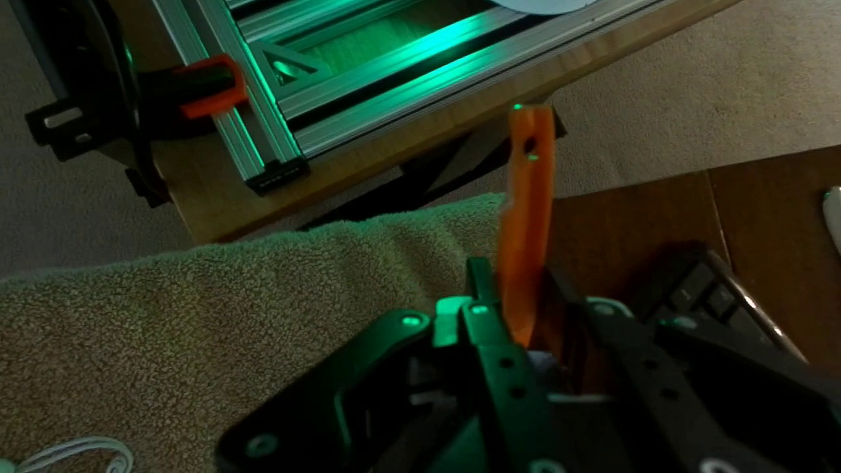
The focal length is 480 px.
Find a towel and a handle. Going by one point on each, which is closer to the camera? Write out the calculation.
Towel: pixel (263, 315), depth: about 26.7 cm
Handle: pixel (529, 198), depth: about 15.3 cm
Comparison: 15.3 < 26.7
Closer: handle
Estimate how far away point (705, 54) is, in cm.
122.5
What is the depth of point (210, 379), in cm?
25.8
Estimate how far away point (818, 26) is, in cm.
128.4
